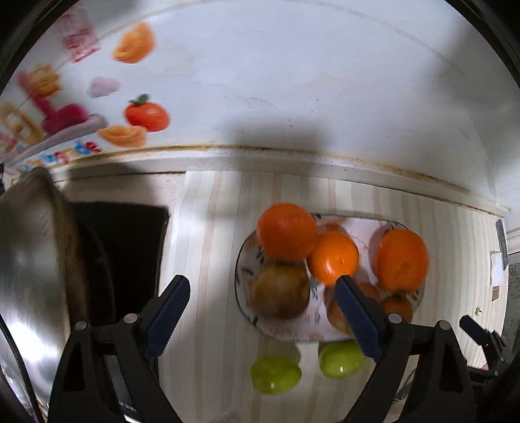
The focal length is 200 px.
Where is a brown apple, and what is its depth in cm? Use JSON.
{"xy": [279, 294], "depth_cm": 18.1}
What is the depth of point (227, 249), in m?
0.255
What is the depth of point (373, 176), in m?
0.261
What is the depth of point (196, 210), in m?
0.268
